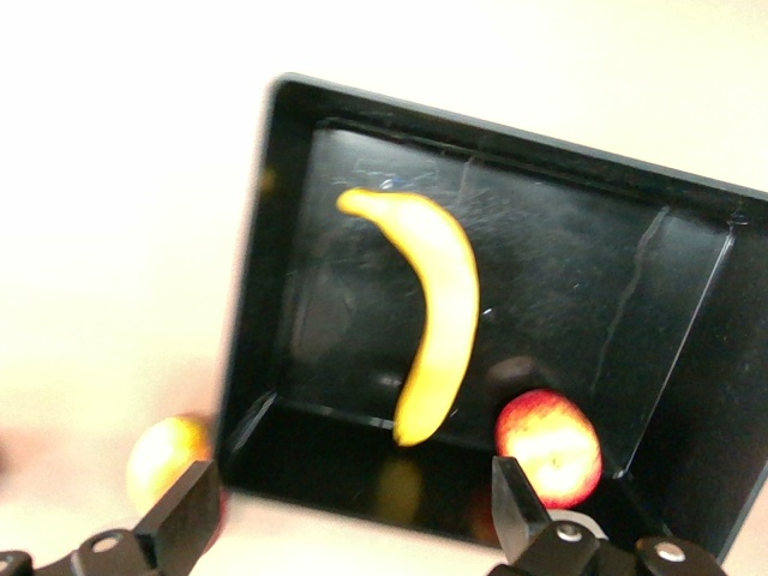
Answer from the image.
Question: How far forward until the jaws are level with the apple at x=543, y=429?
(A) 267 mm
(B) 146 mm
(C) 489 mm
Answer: B

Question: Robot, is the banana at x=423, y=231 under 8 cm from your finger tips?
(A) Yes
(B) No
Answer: B

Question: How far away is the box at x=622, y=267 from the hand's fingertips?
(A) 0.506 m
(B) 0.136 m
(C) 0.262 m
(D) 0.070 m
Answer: C

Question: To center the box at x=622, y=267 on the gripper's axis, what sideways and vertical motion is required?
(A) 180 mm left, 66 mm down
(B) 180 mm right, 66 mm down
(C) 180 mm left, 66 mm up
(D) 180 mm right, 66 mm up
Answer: D

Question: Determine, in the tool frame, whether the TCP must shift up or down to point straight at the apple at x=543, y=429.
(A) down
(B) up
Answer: A

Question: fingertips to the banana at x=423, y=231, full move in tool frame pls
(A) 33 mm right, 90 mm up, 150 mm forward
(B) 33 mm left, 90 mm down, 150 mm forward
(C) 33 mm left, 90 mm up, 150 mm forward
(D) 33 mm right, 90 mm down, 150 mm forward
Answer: A

